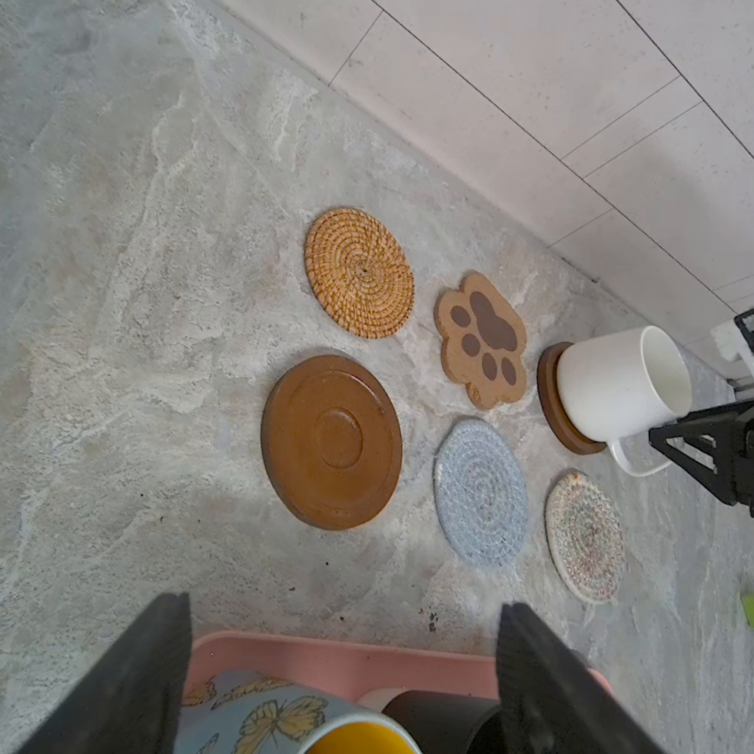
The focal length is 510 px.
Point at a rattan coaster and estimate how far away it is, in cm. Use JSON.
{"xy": [359, 271], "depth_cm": 42.1}
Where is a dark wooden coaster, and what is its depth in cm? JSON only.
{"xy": [559, 411], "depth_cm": 51.4}
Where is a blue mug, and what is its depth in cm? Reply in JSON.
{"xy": [263, 711], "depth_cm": 20.7}
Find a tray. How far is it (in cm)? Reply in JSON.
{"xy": [310, 659], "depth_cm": 29.9}
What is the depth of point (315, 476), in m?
0.340
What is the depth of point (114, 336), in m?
0.302
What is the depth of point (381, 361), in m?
0.413
